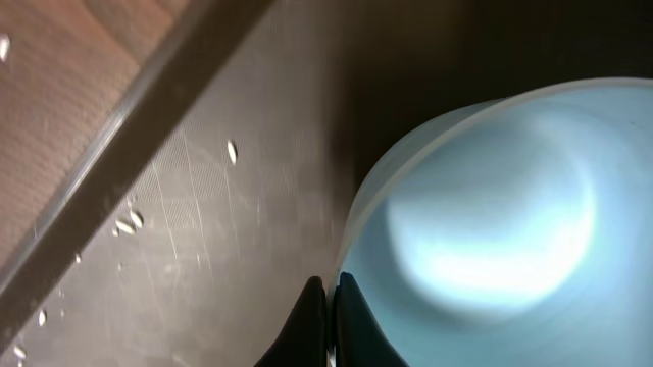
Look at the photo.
the spot at (216, 112) depth estimate (m)	0.113
the spot at (433, 141) camera distance (m)	0.112
depth at the spot at (275, 161) (m)	0.121
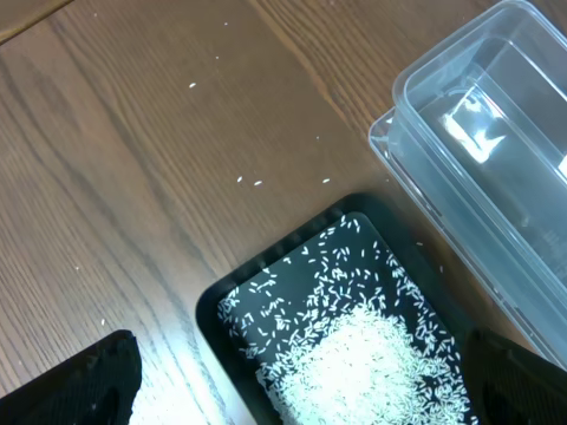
the spot at (108, 354) depth estimate (m)	0.087
the spot at (474, 255) camera distance (m)	0.349
depth at the spot at (125, 145) (m)	0.396
